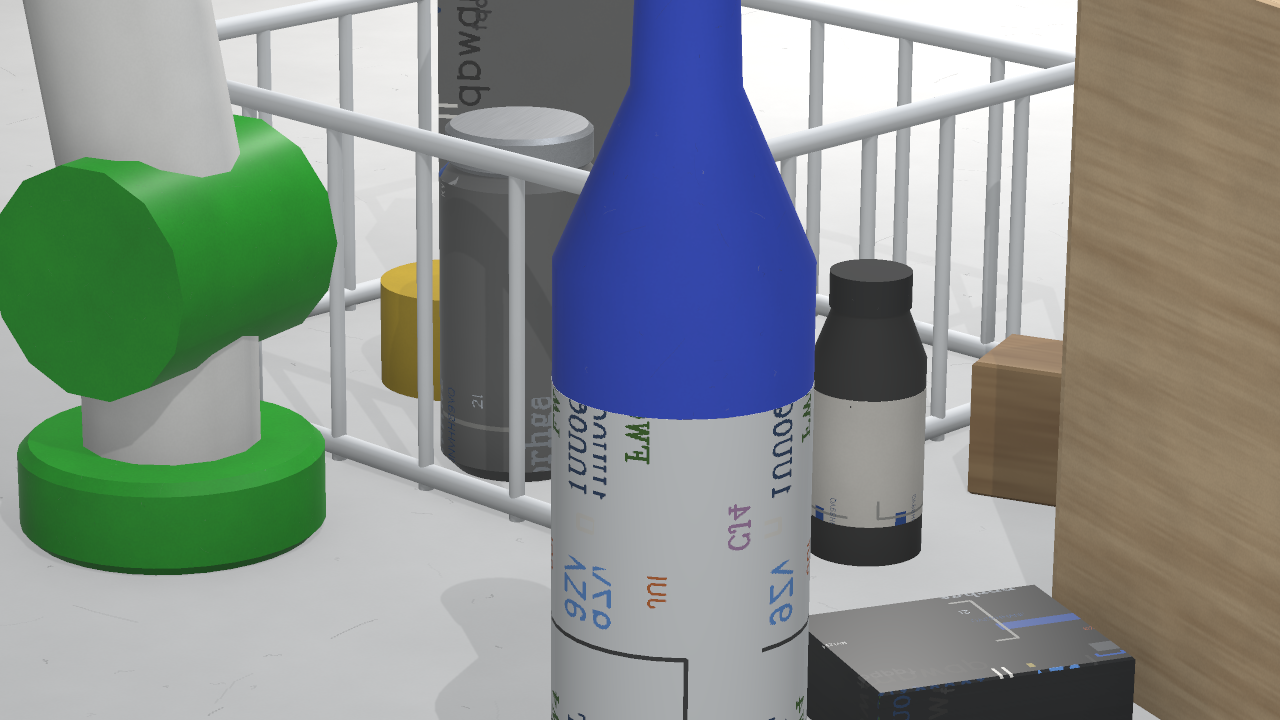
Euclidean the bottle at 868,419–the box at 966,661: 0.17 metres
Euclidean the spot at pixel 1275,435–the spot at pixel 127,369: 0.42 metres
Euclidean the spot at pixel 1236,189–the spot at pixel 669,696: 0.24 metres
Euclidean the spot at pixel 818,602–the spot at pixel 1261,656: 0.21 metres
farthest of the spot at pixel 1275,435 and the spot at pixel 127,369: The spot at pixel 127,369
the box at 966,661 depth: 1.22 metres
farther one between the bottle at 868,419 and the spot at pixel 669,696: The bottle at 868,419
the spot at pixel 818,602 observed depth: 1.36 metres
